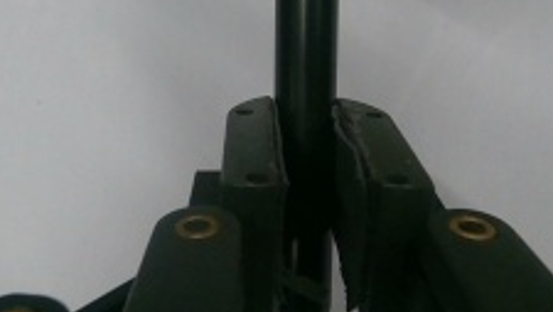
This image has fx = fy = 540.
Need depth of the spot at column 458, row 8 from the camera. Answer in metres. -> ~0.157 metres
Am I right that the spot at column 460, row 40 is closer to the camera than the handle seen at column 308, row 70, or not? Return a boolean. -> False
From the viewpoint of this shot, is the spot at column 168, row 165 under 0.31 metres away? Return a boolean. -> True
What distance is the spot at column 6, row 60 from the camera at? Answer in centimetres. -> ~15.5 centimetres
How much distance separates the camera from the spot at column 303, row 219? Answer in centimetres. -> ~9.3 centimetres
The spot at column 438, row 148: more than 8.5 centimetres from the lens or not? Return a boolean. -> True
